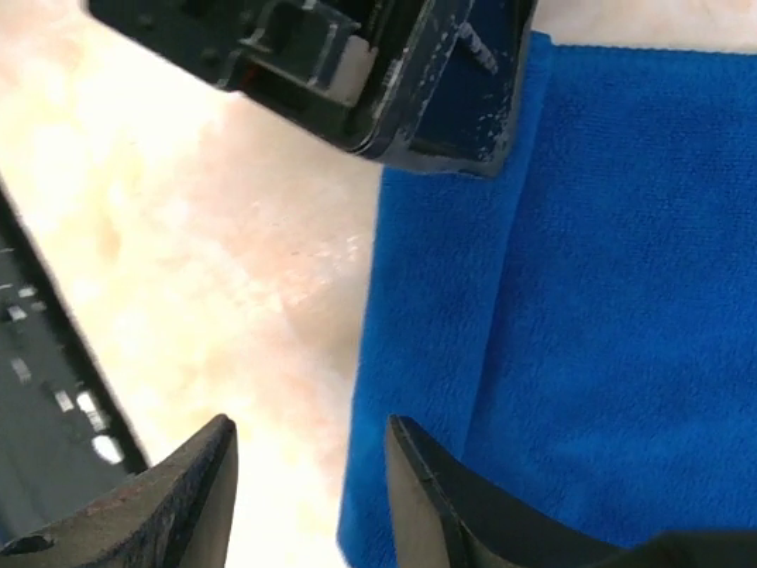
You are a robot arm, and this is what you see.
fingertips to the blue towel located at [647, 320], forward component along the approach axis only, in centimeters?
4.2
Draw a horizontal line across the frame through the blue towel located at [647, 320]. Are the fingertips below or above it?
Below.
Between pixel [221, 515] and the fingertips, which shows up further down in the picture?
Pixel [221, 515].
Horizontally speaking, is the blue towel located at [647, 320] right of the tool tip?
Yes.
